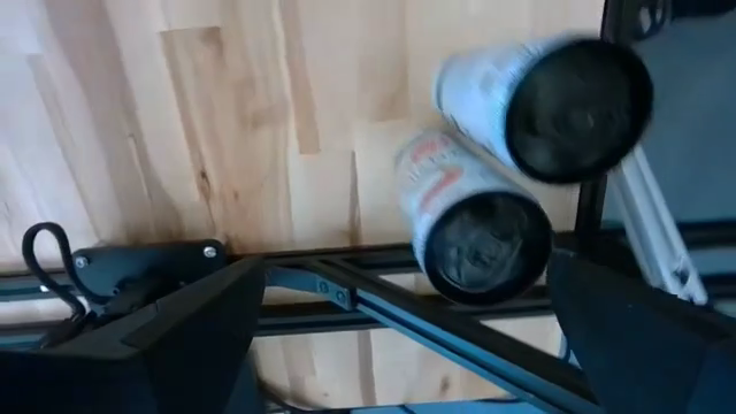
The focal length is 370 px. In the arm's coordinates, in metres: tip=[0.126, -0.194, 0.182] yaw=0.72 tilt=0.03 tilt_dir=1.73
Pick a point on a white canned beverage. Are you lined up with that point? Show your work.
White canned beverage: at (481, 229)
Where the gripper would land: (379, 154)
Error right in the picture ~ 0.039 m
Error up in the picture ~ -0.006 m
Picture right, in the arm's axes = (cos(yaw), sin(yaw)) = (cos(0.72), sin(0.72)) = (0.752, 0.659)
Picture up, in the arm's axes = (-sin(yaw), cos(yaw)) = (-0.659, 0.752)
Move = error right * picture right + error up * picture up = 0.039 * (0.752, 0.659) + (-0.006) * (-0.659, 0.752) = (0.033, 0.021) m
Goal = tip + move = (0.126, -0.194) + (0.033, 0.021) = (0.159, -0.173) m
Distance to move = sqrt(0.033**2 + 0.021**2) = 0.039 m
Lined up (within 0.02 m)? 0.039 >= 0.02, so no
